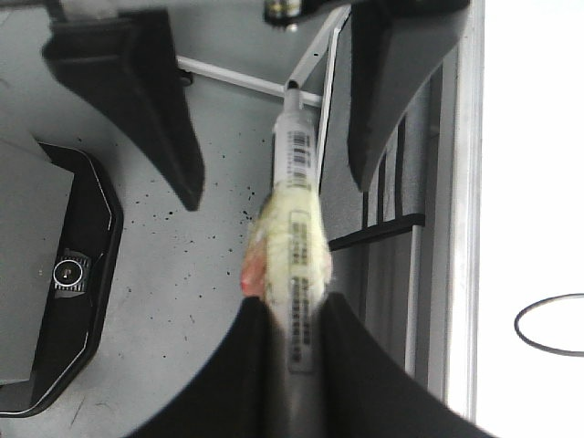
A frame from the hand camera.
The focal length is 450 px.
Operator: What's the distance from my viewpoint to the spot at pixel [88, 151]?
Robot: 41.3 inches
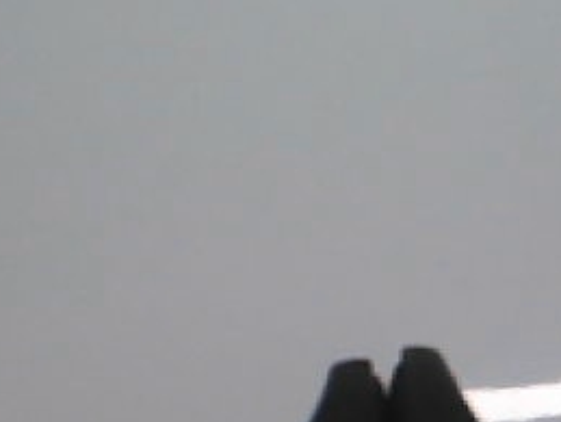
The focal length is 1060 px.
Operator: What's the distance from my viewpoint to the spot at pixel [191, 226]?
Robot: 13.9 inches
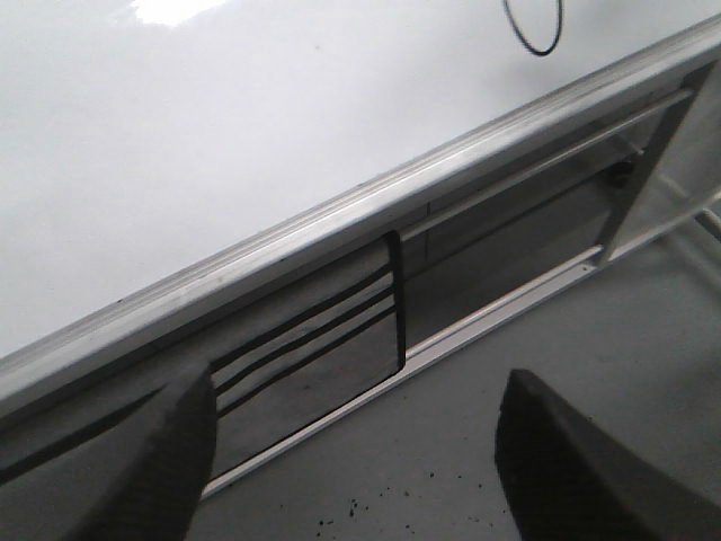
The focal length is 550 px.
Operator: What's the distance from my viewpoint to the spot at pixel [162, 504]?
Robot: 3.4 inches
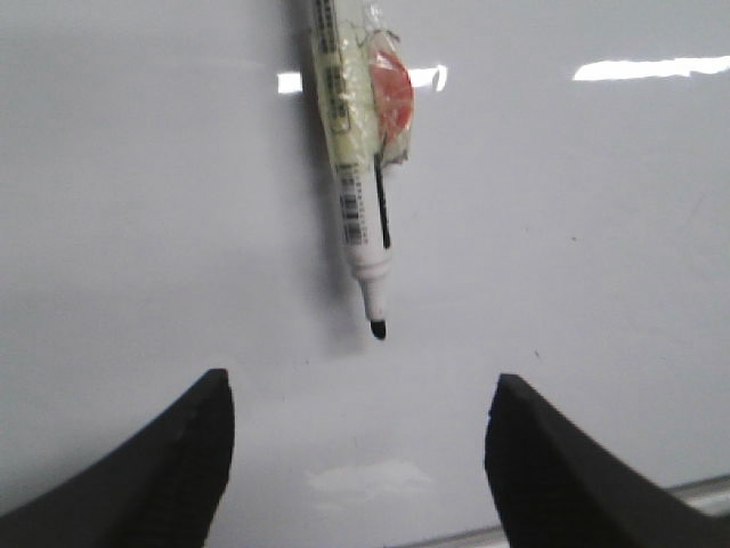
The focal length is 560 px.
Operator: What's the distance from my viewpoint to the spot at pixel [432, 168]?
Robot: 7.6 inches
